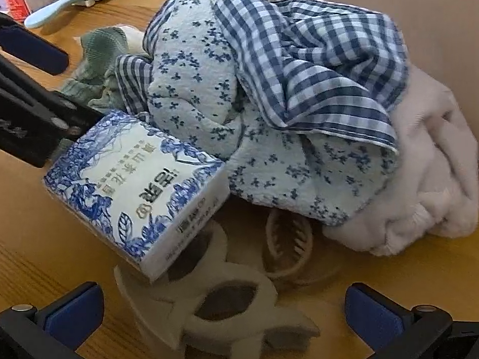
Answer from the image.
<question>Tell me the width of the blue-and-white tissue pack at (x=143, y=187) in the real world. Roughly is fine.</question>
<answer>around 42 mm</answer>
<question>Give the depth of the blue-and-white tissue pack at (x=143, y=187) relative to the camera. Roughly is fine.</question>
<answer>around 124 mm</answer>
